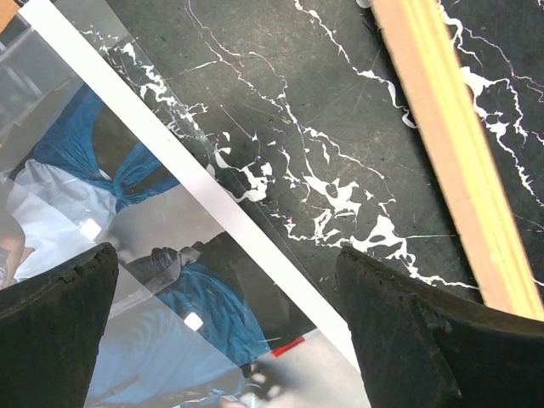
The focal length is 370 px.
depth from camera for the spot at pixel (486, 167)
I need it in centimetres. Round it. Approximately 21 centimetres.
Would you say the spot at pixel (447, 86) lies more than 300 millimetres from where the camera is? No.
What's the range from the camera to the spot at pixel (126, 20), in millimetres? Approximately 192 millimetres.
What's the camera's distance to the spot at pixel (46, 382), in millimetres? Approximately 87 millimetres.
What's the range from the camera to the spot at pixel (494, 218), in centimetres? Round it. Approximately 22 centimetres.
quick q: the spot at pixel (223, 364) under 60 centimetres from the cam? Yes.
